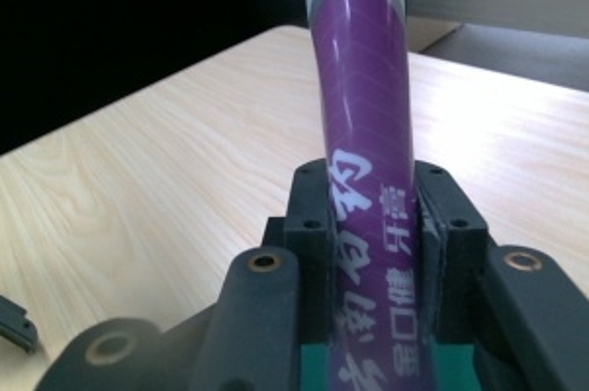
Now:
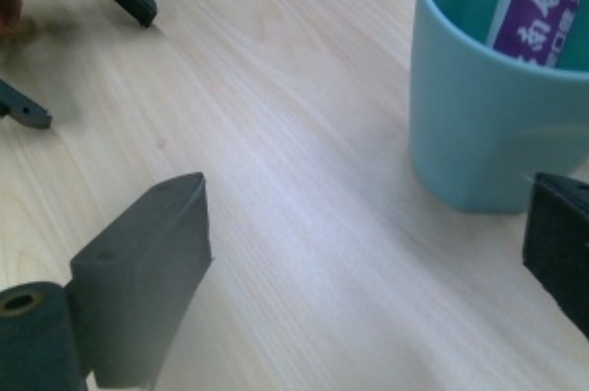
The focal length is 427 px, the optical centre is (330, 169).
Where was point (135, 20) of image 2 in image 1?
[19, 347]
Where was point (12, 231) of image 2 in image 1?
out of view
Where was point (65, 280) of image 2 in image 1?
out of view
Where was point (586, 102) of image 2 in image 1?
out of view
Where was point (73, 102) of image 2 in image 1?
out of view
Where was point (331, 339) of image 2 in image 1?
out of view
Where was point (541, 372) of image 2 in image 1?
out of view
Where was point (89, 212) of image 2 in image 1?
out of view
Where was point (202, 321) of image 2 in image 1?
out of view
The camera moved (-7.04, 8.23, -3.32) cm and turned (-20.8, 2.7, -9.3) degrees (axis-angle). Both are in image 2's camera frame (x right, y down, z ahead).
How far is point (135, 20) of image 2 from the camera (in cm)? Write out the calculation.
In image 1: (19, 347)
Lens distortion: small
Corrected for the turn = (19, 347) rotated by (20.8, -2.7, 9.3) degrees = (-5, 135)
Disparity in x = -5 - 135 = -140 px
Pixels from centre = -5 - 330 = -335 px
Depth = (focal length * move right - pixels from centre * move ahead) / disparity = (427 * (-7.04) - (-335) * (-3.32)) / (-140) = (-3006.08 - 1112.2) / (-140) = -4118.28 / (-140) = 29.4 cm
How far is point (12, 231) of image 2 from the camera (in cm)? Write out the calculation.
In image 1: out of view, so can't triangulate
Depth: about 20.5 cm
